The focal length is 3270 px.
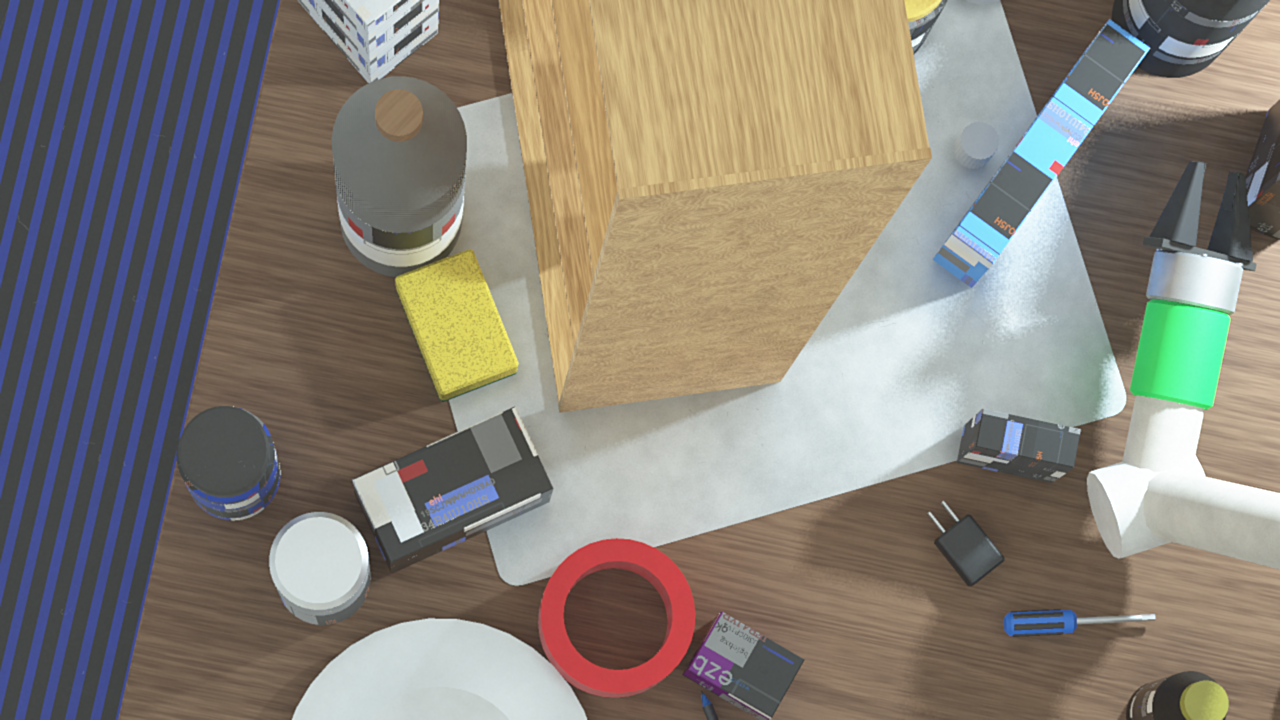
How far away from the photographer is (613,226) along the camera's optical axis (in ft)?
5.61

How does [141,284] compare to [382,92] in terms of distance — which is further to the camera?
[141,284]

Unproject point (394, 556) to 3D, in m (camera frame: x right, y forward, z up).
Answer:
(-0.168, 2.234, -0.134)

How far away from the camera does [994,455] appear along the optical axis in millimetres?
2287

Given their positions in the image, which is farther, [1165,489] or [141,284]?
[141,284]

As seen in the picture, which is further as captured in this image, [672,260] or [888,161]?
[672,260]

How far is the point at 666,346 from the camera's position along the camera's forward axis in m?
2.12

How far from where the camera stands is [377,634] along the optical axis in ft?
7.50

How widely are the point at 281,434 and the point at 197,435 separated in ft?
0.44

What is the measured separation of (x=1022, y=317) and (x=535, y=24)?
1.503ft

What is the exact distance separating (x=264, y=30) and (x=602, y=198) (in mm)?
1512

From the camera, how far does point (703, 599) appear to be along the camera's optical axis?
2.32 meters

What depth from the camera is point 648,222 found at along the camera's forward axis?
5.619 feet

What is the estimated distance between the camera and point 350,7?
2.21m

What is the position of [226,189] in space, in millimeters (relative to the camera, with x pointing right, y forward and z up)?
(-418, 3300, 172)

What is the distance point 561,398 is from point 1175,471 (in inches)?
16.89

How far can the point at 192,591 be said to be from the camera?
2.30 m

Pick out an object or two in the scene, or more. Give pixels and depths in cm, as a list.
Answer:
- sponge (456, 325): 230.6 cm
- charger (967, 548): 232.0 cm
